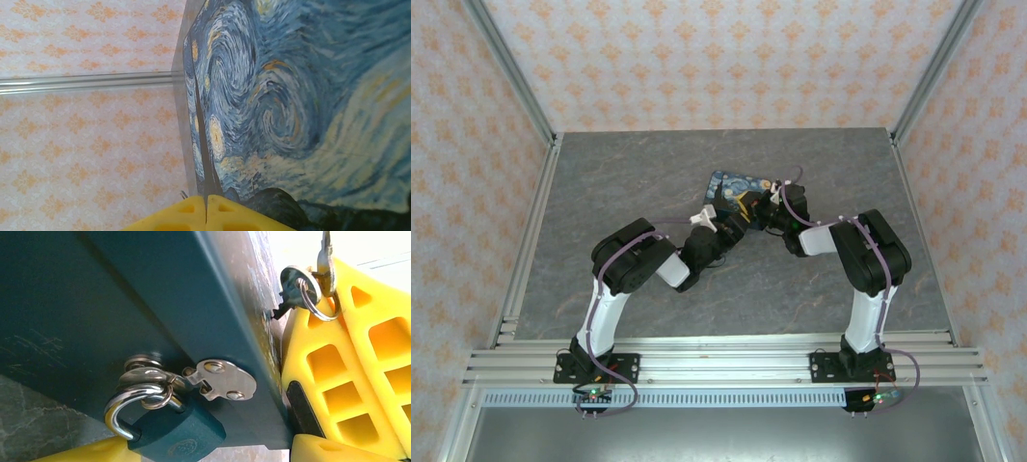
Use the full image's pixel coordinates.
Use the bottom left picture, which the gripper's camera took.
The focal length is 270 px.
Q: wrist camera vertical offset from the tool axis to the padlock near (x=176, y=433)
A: Up: 1.6 cm.
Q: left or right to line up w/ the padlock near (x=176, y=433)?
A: Left.
